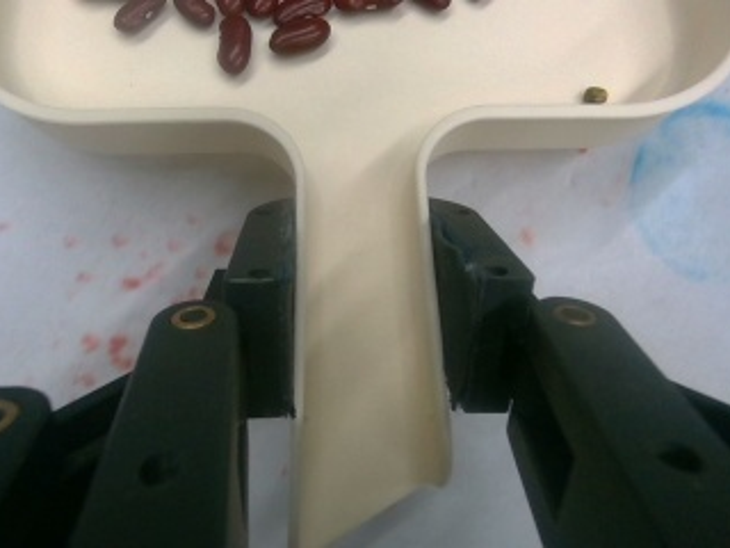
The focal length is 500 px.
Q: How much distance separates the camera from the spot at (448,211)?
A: Approximately 10 centimeters.
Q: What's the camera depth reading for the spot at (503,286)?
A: Approximately 7 centimeters.
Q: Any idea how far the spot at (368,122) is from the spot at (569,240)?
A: Approximately 6 centimeters.
